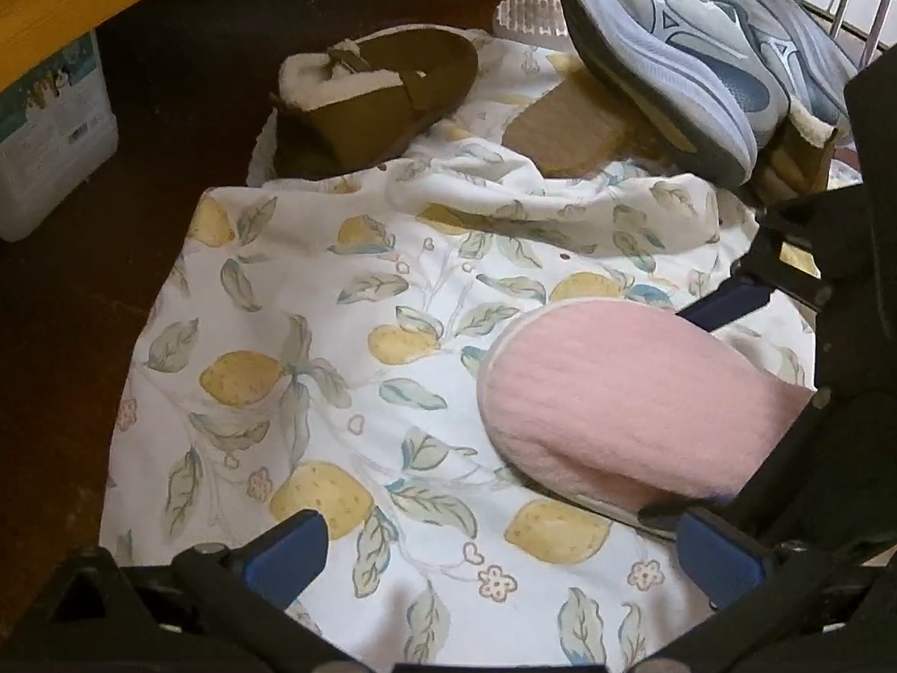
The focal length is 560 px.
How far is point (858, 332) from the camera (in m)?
0.150
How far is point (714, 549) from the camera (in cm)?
11.6
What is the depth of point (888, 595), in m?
0.068
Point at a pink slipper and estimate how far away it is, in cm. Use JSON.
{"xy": [621, 406], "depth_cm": 22.4}
